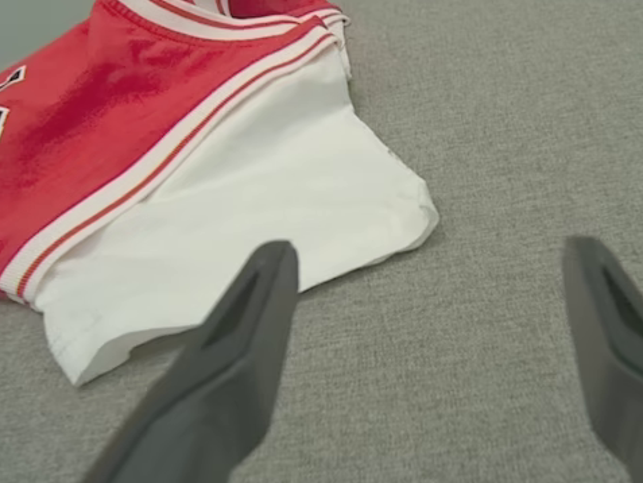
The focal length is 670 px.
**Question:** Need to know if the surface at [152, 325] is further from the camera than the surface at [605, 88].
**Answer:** No.

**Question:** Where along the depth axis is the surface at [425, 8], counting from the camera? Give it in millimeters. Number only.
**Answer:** 369

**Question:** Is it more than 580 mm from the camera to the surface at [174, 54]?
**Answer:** No.

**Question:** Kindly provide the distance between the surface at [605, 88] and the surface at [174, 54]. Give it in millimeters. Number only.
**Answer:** 202

